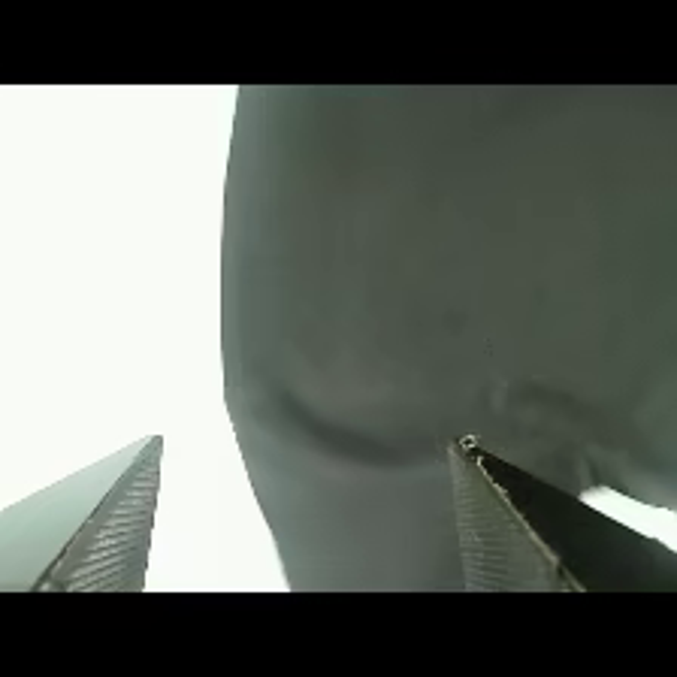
Is the spot at pixel (x=476, y=146) located more distant from the camera compared to the spot at pixel (x=424, y=569)?
no
Which one is deeper in the image, the spot at pixel (x=627, y=234) or the spot at pixel (x=566, y=476)?
the spot at pixel (x=566, y=476)
What's the depth to the spot at pixel (x=188, y=521)? A rough figure will do. Say it as you would aloud.
three hundred one millimetres
Note to self: check how much farther the spot at pixel (x=312, y=509) is from the camera than the spot at pixel (x=188, y=146). A rough figure will do. Say it as you would aloud.
one hundred three millimetres
how far is the spot at pixel (x=566, y=476) from the spot at pixel (x=188, y=521) in real life
A rough figure will do. Say it as you would aloud.
one hundred ninety-one millimetres
